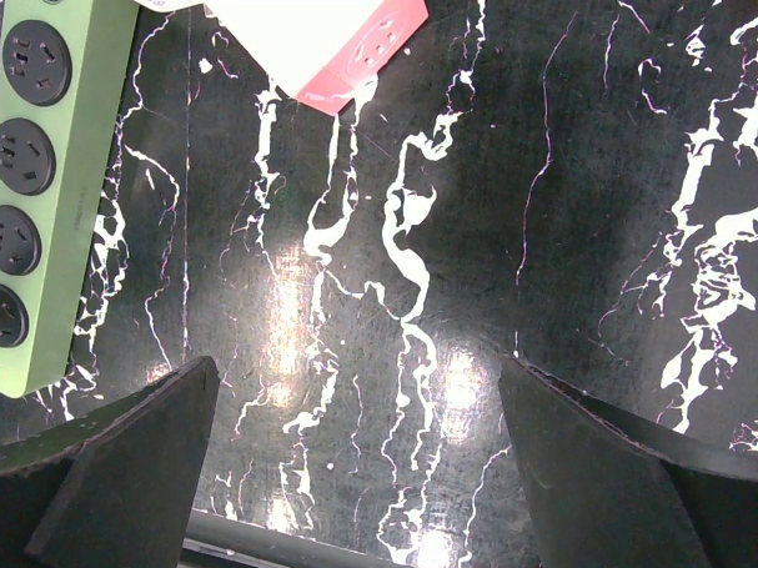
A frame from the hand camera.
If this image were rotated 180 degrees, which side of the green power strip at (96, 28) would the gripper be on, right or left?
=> left
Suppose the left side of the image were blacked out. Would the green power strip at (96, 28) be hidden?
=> yes
